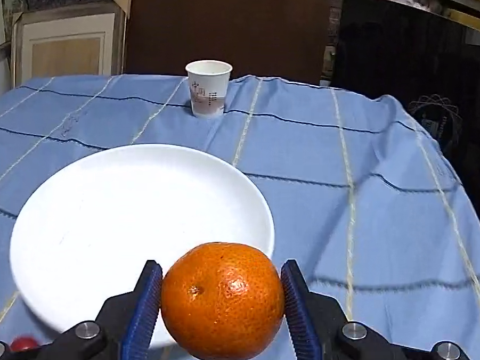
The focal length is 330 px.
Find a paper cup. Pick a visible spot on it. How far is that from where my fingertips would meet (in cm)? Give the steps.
Where the fingertips would meet: pixel (225, 276), depth: about 12.9 cm
Paper cup: pixel (207, 76), depth: about 48.5 cm
Ahead = object depth - fingertip depth = 48.5 - 12.9 = 35.6 cm
Right of the fingertips: about -2.5 cm
Down from the fingertips: about -20.5 cm
Distance = sqrt(ahead^2 + right^2 + down^2) = sqrt(35.6^2 + (-2.5)^2 + (-20.5)^2) = 41.2 cm
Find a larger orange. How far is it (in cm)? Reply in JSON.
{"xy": [221, 292], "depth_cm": 9.7}
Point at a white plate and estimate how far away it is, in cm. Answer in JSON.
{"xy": [121, 208], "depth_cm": 35.5}
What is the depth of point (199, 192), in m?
0.38
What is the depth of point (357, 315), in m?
0.27
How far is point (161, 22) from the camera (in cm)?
124.2
